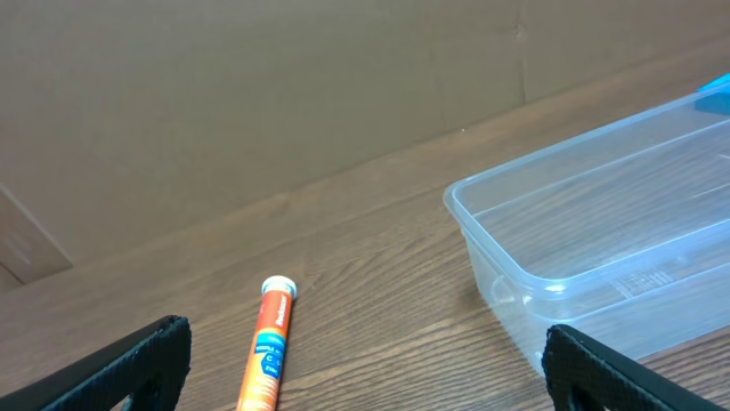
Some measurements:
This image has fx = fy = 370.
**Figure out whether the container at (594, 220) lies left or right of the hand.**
Right.

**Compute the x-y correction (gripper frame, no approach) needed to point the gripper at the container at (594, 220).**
8.6 inches to the right and 3.7 inches down.

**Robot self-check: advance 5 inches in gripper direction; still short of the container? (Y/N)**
Y.

